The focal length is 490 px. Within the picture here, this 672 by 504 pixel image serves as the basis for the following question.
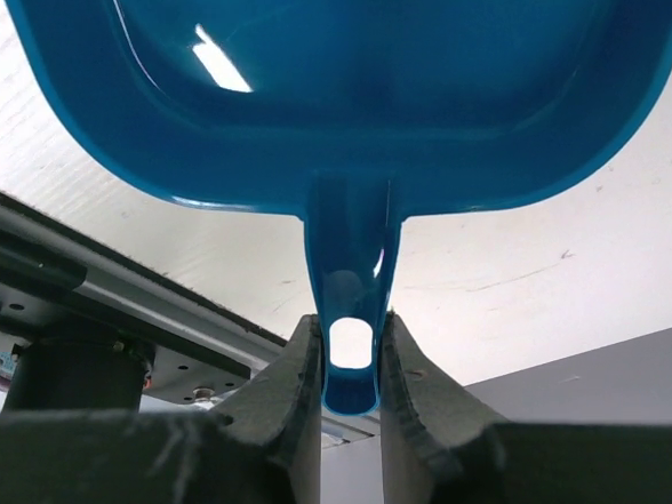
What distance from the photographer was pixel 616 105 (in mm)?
92

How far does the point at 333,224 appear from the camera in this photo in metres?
0.108

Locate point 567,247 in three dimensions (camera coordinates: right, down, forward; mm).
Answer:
(111, -2, 232)

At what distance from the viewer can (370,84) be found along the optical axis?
111mm

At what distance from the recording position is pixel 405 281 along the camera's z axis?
9.80 inches

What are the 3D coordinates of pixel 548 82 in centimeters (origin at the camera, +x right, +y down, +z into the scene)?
(4.6, -3.7, 10.7)

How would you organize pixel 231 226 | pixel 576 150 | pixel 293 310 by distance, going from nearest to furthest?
pixel 576 150 < pixel 231 226 < pixel 293 310

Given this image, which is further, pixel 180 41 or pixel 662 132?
pixel 662 132

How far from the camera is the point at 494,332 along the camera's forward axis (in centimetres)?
30.5

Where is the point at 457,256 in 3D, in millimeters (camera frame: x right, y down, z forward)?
(58, 2, 234)

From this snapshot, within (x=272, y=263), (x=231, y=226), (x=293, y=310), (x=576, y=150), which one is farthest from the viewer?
(x=293, y=310)

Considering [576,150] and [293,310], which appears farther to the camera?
[293,310]

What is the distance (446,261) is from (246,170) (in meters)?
0.148

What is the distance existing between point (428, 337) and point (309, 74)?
0.737 ft

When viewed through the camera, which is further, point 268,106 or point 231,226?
point 231,226

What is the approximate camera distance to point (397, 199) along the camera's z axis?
106mm

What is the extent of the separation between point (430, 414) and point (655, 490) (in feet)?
0.156

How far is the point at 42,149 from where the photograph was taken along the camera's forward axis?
166 millimetres

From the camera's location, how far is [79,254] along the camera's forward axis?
0.761 feet

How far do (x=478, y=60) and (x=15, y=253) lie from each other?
209 mm

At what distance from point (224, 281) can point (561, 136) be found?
175 mm

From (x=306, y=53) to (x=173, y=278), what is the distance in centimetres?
15.4

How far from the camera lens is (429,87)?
0.364 ft
